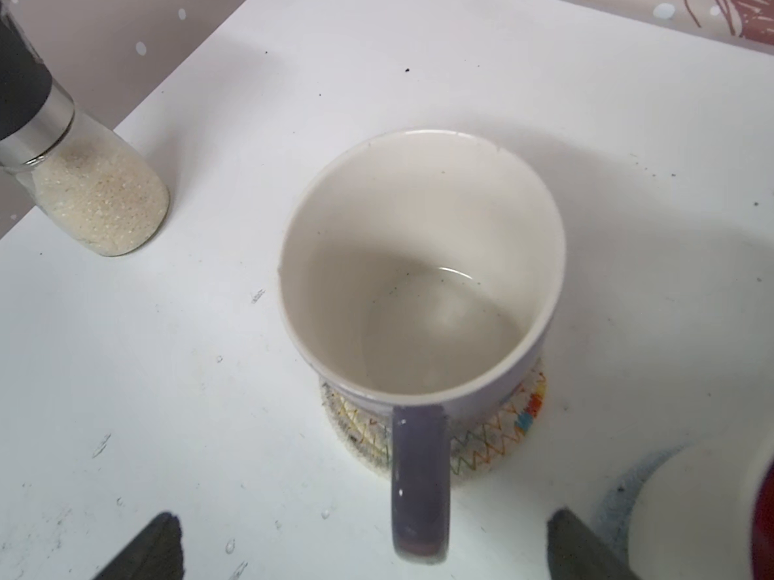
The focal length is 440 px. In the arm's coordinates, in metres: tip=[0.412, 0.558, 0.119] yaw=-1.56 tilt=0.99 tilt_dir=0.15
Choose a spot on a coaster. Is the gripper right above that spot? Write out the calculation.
Coaster: pixel (493, 439)
Where the gripper would land: (383, 537)
Error right in the picture: about 0.036 m
Error up in the picture: about 0.035 m
Picture right, in the arm's axes = (cos(yaw), sin(yaw)) = (cos(-1.56), sin(-1.56)) = (0.011, -1.000)
Picture up, in the arm's axes = (-sin(yaw), cos(yaw)) = (1.000, 0.011)
Move = error right * picture right + error up * picture up = 0.036 * (0.011, -1.000) + 0.035 * (1.000, 0.011) = (0.035, -0.036) m
Target = tip + move = (0.412, 0.558) + (0.035, -0.036) = (0.447, 0.522) m
Distance to move = sqrt(0.035^2 + (-0.036)^2) = 0.050 m
Lined up (within 0.02 m)? 0.050 >= 0.02, so no
